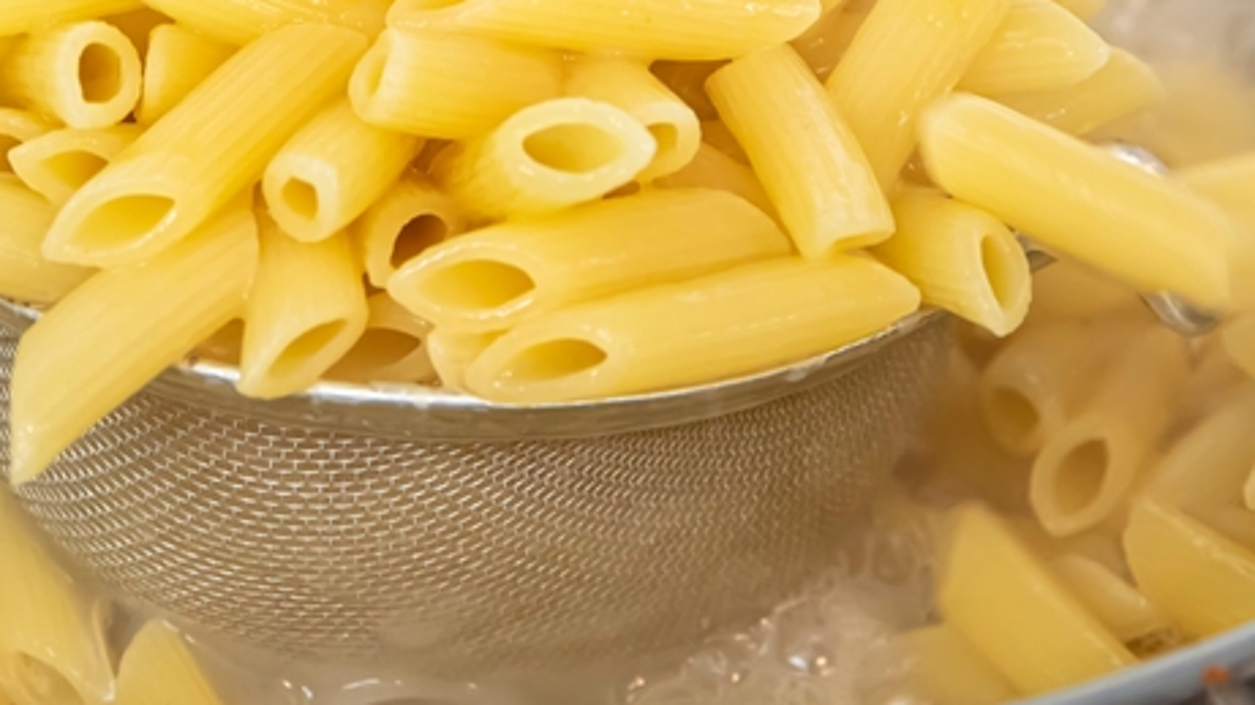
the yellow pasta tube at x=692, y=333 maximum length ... 4.7 centimetres
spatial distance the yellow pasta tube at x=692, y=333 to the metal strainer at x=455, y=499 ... 3.7 centimetres
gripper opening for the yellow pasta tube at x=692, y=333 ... 1.0 centimetres
